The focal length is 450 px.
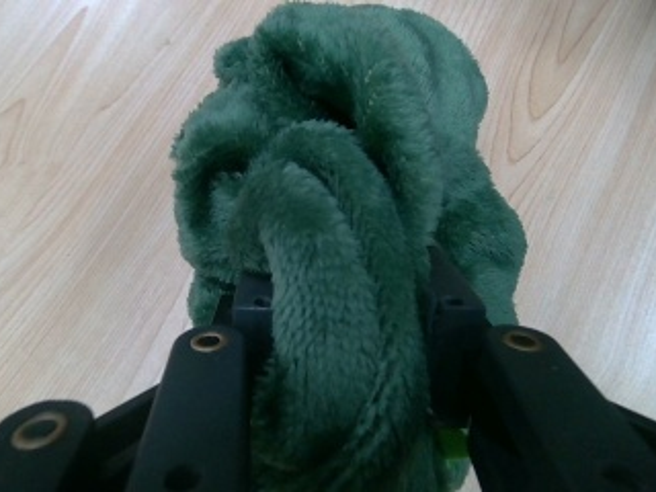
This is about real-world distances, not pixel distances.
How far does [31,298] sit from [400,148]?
0.23 meters

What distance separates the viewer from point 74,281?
0.23 metres

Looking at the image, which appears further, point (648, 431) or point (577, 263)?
point (577, 263)

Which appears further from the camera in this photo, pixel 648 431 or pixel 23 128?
pixel 23 128

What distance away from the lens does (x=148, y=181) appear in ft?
0.79

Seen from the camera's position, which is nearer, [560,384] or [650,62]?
[560,384]

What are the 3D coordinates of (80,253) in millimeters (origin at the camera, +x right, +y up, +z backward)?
(-135, -4, -231)

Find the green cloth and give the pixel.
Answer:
(341,236)

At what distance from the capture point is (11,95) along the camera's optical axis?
25.2 centimetres

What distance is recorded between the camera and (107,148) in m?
0.24

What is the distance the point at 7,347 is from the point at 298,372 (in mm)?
232

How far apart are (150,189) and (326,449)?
0.21 meters

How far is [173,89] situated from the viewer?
252 millimetres

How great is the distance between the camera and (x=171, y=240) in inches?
9.17

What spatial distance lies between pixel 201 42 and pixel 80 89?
7.8 cm

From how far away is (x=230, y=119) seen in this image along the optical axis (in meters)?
0.08

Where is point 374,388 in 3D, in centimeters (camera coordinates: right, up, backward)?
(0.7, -2.1, -6.5)

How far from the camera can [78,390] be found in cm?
21.7
